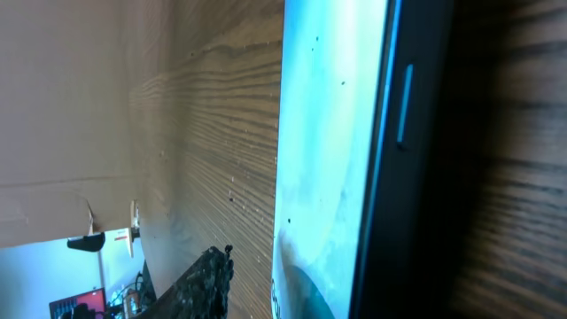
Question: Estimate how far from the lens the surface at (124, 188) is. (Unit: m)
Answer: 0.780

Question: 0.2 m: is the surface at (141, 19) farther than that from the camera?
Answer: Yes.

Question: What is the range offset of the surface at (193, 70) behind the surface at (266, 200), in m?
Answer: 0.083

Question: closer to camera: the surface at (189, 91) or the surface at (253, 98)?
Answer: surface at (253, 98)

